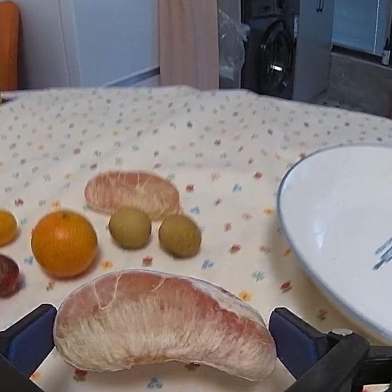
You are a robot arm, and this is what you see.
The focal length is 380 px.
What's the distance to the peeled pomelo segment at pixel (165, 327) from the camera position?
Somewhere near 12.0 centimetres.
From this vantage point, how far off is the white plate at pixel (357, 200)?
26.9 centimetres or so.
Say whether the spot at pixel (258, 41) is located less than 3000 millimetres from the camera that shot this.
Yes.
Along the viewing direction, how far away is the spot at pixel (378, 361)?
I'd estimate 8.0 centimetres.
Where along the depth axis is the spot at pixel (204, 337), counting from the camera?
12.0 centimetres.
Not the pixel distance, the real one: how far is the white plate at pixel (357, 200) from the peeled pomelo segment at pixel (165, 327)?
I get 20.4 centimetres.
